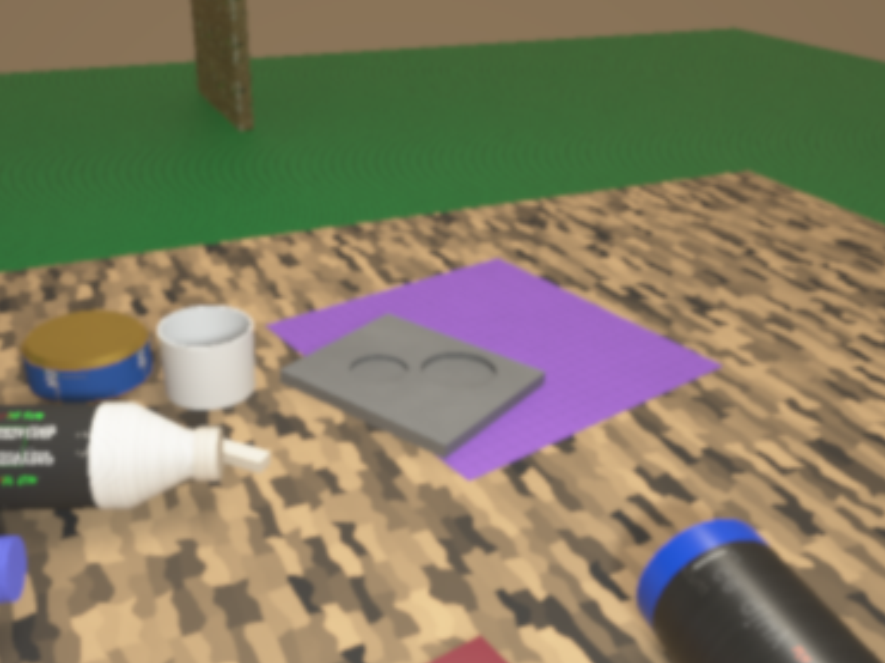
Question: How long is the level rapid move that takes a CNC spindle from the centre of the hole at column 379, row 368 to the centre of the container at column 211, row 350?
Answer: 12 centimetres

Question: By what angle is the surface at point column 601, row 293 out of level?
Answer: 0°

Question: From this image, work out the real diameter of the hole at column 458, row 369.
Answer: 5 centimetres

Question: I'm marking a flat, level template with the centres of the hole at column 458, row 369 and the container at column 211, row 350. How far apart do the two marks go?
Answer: 18 centimetres

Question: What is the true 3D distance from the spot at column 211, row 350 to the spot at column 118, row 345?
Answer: 7 centimetres

